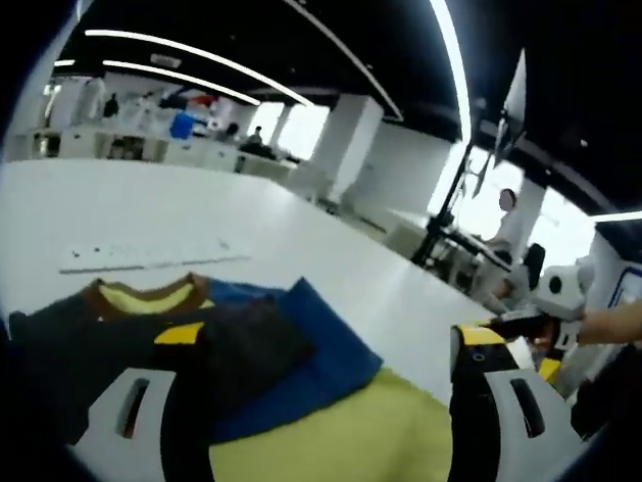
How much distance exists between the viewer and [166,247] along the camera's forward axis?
0.241 m

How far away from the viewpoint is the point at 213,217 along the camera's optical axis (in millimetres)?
392

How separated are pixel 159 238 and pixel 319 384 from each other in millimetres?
281

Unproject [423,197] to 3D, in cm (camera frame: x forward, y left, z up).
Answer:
(404.2, -209.5, 88.7)

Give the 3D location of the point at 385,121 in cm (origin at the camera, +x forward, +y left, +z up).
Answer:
(447.4, -153.2, 288.3)

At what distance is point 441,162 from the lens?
12.369 ft

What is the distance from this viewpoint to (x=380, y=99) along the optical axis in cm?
362.1

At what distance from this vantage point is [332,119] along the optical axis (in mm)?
4073

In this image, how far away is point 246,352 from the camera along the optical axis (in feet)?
0.506

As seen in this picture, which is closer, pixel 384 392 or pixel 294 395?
pixel 294 395

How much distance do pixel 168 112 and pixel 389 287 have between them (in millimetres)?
2286

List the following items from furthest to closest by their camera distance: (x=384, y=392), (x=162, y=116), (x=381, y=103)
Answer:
(x=381, y=103) → (x=162, y=116) → (x=384, y=392)

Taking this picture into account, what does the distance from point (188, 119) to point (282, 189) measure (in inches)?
65.56

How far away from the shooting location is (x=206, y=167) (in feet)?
6.122

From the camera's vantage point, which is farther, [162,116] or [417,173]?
[417,173]

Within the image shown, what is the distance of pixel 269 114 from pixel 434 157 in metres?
5.002

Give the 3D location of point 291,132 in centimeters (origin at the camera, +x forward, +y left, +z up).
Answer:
(546.5, 84.5, 302.0)

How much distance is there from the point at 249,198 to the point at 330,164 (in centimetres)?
377.6

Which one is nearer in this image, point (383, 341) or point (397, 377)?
point (397, 377)

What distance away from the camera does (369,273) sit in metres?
0.429

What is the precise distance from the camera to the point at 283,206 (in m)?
0.656

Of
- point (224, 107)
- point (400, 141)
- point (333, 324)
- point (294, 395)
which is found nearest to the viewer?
point (294, 395)

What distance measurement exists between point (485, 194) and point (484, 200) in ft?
0.416
